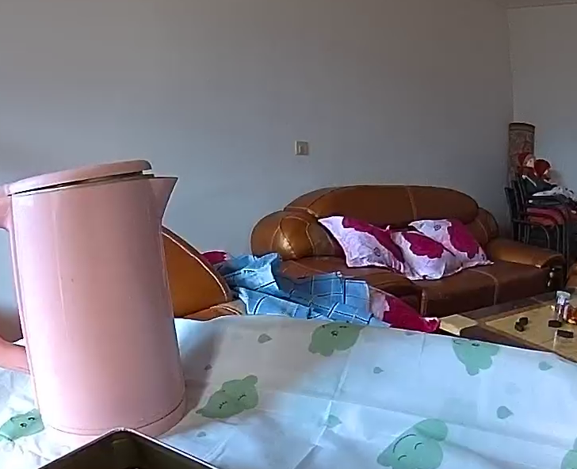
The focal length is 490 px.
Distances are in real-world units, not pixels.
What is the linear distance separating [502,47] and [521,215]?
1761mm

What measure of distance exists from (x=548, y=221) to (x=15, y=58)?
12.517ft

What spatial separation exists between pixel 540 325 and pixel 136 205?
1.725 meters

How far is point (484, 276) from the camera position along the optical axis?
108.97 inches

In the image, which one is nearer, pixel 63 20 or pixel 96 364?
pixel 96 364

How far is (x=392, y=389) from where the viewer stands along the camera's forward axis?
39.7 cm

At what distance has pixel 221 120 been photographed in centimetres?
277.8

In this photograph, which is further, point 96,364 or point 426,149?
point 426,149

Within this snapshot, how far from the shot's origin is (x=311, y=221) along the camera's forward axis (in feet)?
8.941

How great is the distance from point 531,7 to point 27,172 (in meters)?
4.581

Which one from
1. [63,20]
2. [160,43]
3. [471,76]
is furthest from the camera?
[471,76]

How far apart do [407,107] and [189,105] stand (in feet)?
5.686

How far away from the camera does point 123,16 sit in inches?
95.05

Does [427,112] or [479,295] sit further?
[427,112]

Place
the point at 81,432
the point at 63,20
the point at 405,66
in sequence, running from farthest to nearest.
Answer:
the point at 405,66
the point at 63,20
the point at 81,432

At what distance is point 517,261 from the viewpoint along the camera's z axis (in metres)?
3.202

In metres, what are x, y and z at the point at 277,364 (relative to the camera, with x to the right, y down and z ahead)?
(-0.009, 0.121, 0.443)

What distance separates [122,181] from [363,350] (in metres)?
0.255

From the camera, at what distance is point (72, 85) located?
2.297 meters

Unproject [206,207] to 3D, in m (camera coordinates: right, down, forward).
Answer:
(-0.459, -0.157, 2.756)

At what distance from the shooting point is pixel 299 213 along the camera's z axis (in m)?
2.813

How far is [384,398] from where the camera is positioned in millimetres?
392

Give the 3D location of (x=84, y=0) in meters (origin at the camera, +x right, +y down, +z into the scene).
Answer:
(-1.016, -1.356, 2.288)
